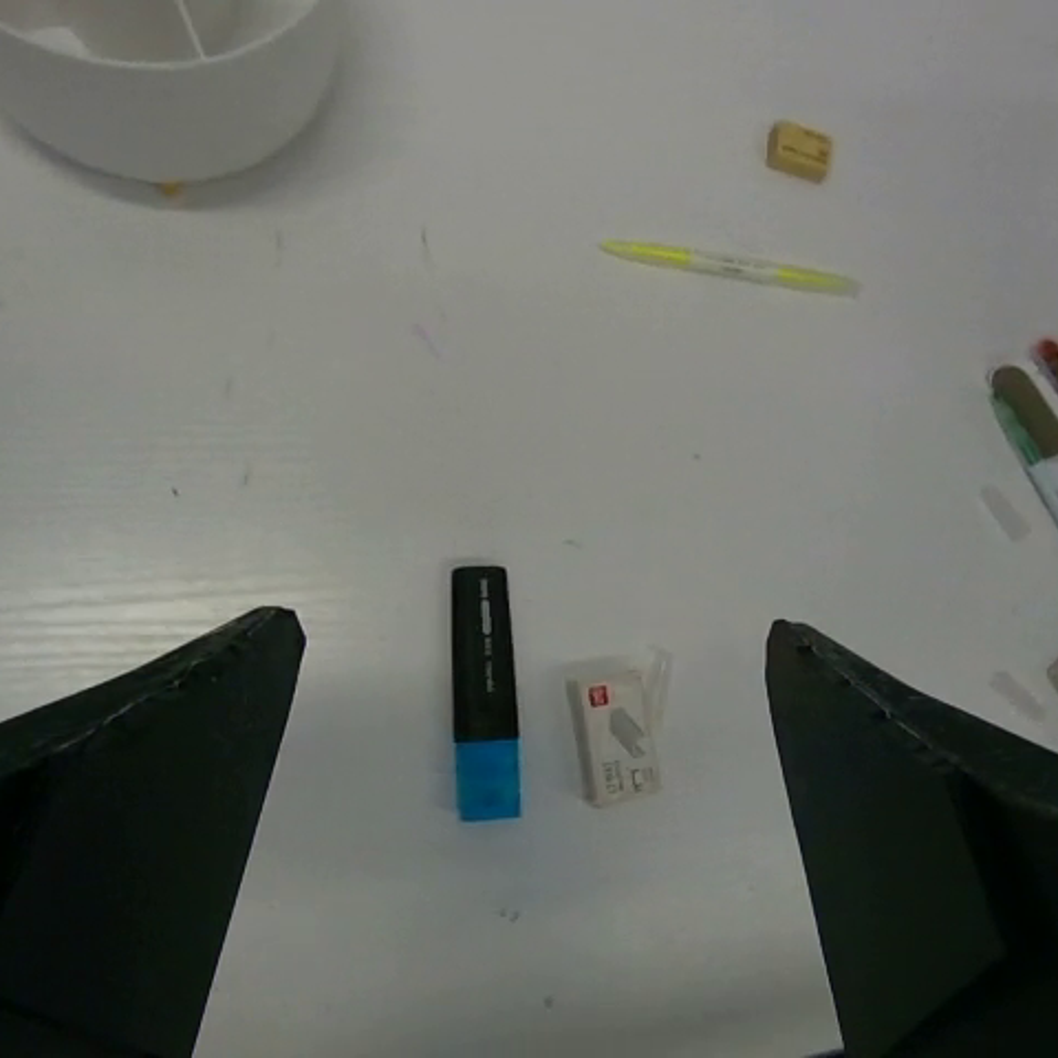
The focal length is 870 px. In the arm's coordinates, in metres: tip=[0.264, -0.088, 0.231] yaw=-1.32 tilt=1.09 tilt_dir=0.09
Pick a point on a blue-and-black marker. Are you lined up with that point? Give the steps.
Blue-and-black marker: pixel (479, 719)
Where the gripper would land if it went straight down: (383, 670)
Gap right in the picture ≈ 0.038 m
Gap up in the picture ≈ -0.020 m
Picture right, in the arm's axes = (cos(yaw), sin(yaw)) = (cos(-1.32), sin(-1.32)) = (0.248, -0.969)
Picture up, in the arm's axes = (-sin(yaw), cos(yaw)) = (0.969, 0.248)
Move = gap right · picture right + gap up · picture up = 0.038 · (0.248, -0.969) + (-0.020) · (0.969, 0.248) = (-0.010, -0.042) m
Target = tip + move = (0.264, -0.088) + (-0.010, -0.042) = (0.254, -0.130) m
Length of the move = √((-0.010)² + (-0.042)²) = 0.043 m
Lined up (within 0.02 m)? 0.043 ≥ 0.02, so no
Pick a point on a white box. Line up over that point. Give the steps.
White box: pixel (611, 739)
Where the gripper would land if it went straight down: (383, 670)
Gap right in the picture ≈ 0.095 m
Gap up in the picture ≈ -0.027 m
Picture right, in the arm's axes = (cos(yaw), sin(yaw)) = (cos(-1.32), sin(-1.32)) = (0.248, -0.969)
Picture up, in the arm's axes = (-sin(yaw), cos(yaw)) = (0.969, 0.248)
Move = gap right · picture right + gap up · picture up = 0.095 · (0.248, -0.969) + (-0.027) · (0.969, 0.248) = (-0.003, -0.099) m
Target = tip + move = (0.264, -0.088) + (-0.003, -0.099) = (0.261, -0.187) m
Length of the move = √((-0.003)² + (-0.099)²) = 0.099 m
Lined up to begin with (within 0.02 m)? 0.099 ≥ 0.02, so no
